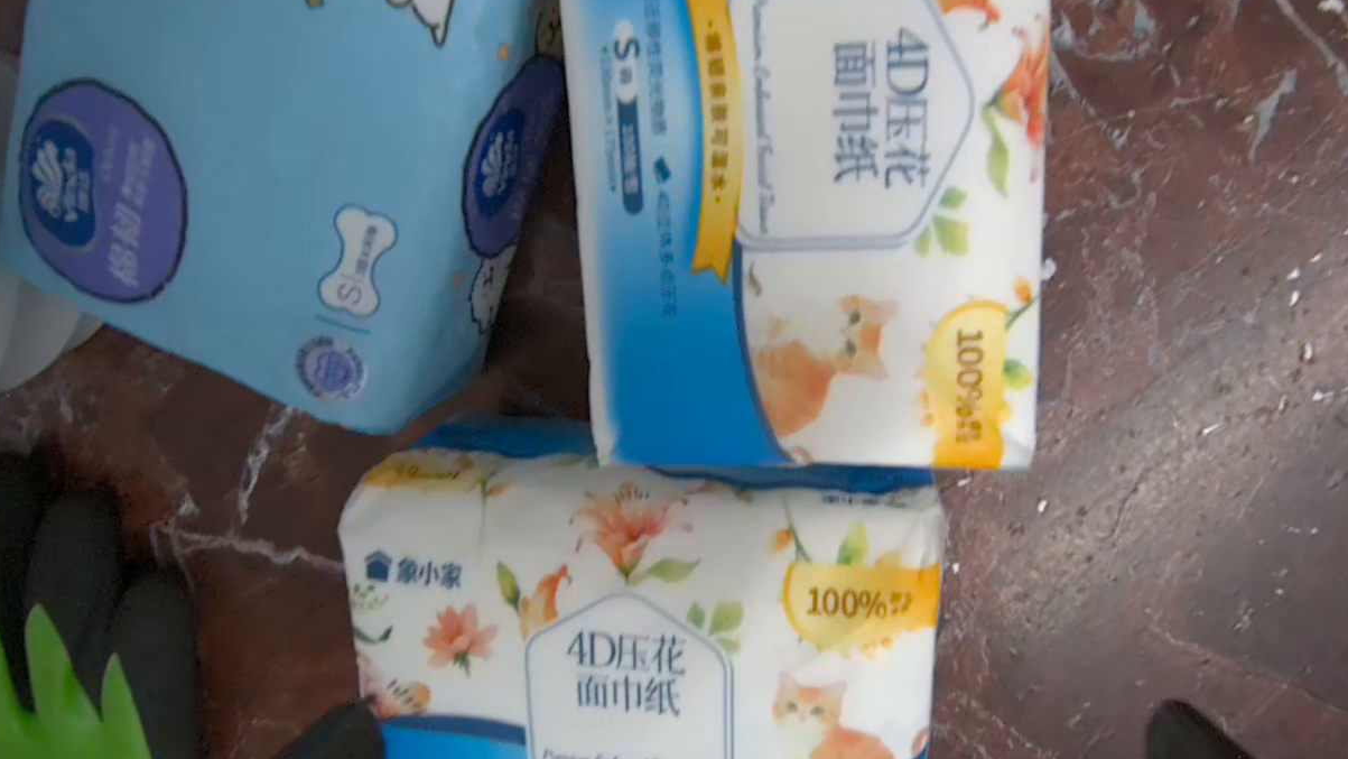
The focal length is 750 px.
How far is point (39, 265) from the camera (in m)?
0.173
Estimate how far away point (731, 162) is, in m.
0.137
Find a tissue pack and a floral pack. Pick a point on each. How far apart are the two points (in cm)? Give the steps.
Tissue pack: at (287, 108), depth ≈ 15.7 cm
Floral pack: at (645, 649), depth ≈ 15.6 cm
Gap in the image plane ≈ 12.9 cm
Depth gap = 15.7 - 15.6 = 0.1 cm
Straight-line distance = sqrt(gap in the image plane^2 + depth gap^2) = sqrt(12.9^2 + 0.1^2) = 12.9 cm
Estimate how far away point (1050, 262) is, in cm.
20.6
